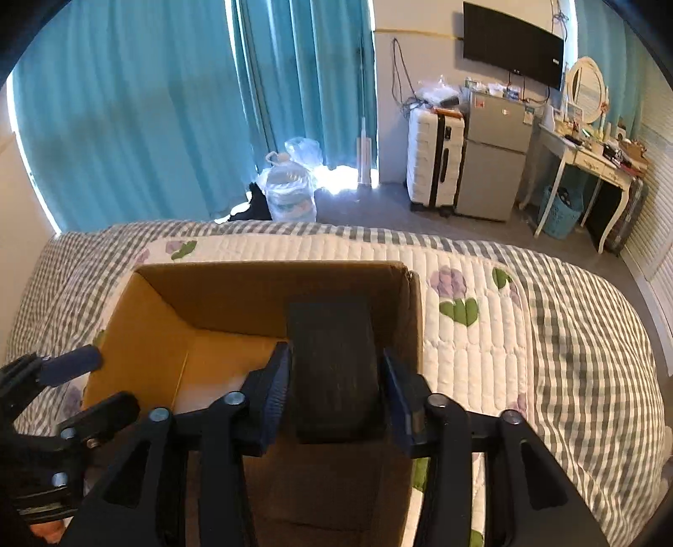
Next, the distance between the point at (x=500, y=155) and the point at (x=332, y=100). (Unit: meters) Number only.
1.169
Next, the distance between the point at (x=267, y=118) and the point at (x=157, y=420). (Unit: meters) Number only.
2.090
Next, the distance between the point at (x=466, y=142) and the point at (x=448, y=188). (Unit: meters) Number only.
0.315
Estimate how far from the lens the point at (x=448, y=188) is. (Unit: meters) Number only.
1.368
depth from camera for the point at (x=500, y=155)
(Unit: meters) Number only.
1.123
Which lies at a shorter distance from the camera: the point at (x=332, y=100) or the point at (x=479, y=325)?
point at (x=479, y=325)
